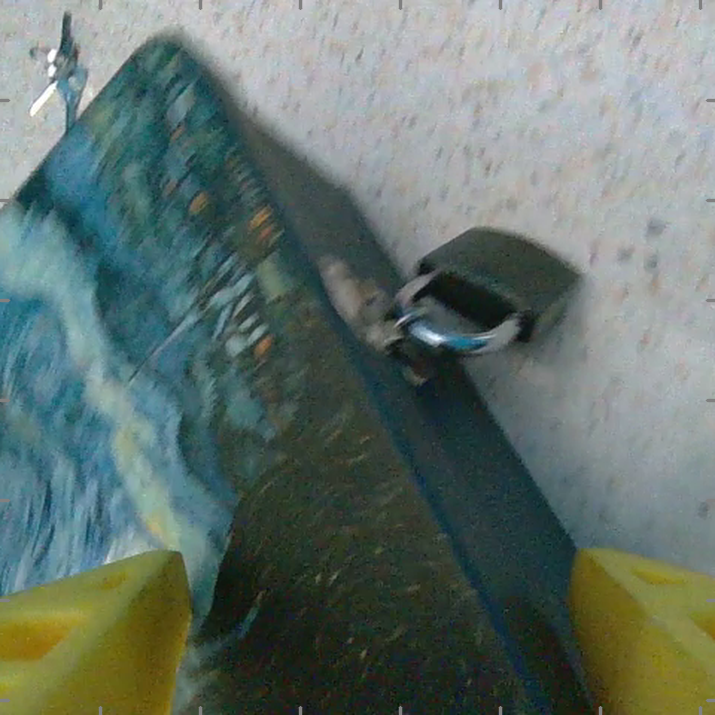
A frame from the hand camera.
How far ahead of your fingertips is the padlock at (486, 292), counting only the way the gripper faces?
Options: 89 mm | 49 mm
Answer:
49 mm
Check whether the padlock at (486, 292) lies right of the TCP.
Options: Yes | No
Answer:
Yes
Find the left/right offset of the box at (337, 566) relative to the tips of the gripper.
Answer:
left: 6 mm
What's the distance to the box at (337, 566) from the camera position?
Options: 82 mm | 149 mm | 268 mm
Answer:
82 mm
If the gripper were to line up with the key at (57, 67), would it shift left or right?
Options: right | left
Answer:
left
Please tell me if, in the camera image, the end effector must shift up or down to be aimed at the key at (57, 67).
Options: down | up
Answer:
up
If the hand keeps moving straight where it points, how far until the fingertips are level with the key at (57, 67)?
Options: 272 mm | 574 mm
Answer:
272 mm
